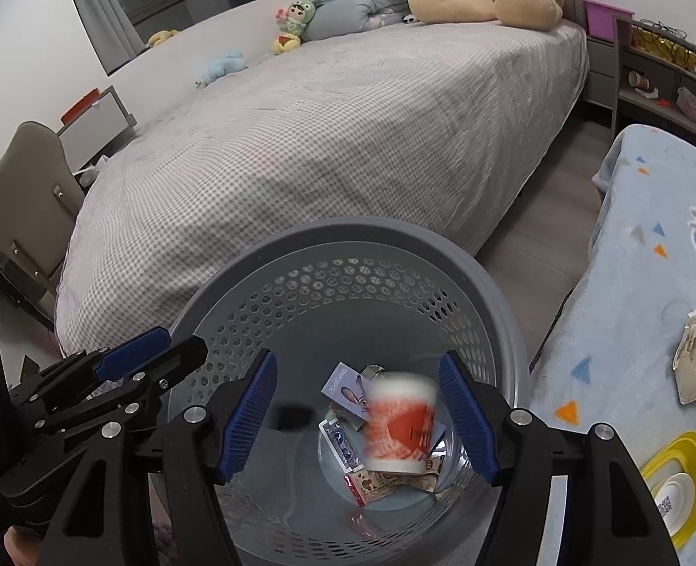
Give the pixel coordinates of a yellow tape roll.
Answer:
(674, 488)

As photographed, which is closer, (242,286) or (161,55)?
(242,286)

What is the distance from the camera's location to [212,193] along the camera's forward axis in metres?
0.28

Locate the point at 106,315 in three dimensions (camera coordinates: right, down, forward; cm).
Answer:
(-23.9, 3.3, 23.5)

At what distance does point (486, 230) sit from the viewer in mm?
631

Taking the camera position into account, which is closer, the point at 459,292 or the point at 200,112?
the point at 459,292

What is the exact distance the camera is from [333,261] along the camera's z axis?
0.27 metres

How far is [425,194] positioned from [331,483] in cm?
41.7

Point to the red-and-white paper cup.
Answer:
(401, 427)

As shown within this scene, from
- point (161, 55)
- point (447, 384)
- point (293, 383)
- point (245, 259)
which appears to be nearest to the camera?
point (447, 384)

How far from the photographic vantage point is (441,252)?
189 mm

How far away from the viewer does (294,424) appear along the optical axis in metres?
0.37

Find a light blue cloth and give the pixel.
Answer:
(669, 222)

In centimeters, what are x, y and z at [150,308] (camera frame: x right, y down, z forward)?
(-19.3, 2.6, 25.6)

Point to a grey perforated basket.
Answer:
[359, 237]

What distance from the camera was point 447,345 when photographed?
254mm

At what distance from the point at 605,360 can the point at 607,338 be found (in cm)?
1.6

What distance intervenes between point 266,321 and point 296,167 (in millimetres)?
160

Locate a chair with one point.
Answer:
(23, 177)

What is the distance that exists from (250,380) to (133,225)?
0.954 ft

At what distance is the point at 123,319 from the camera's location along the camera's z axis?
24.5 cm

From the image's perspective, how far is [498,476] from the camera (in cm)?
6.1
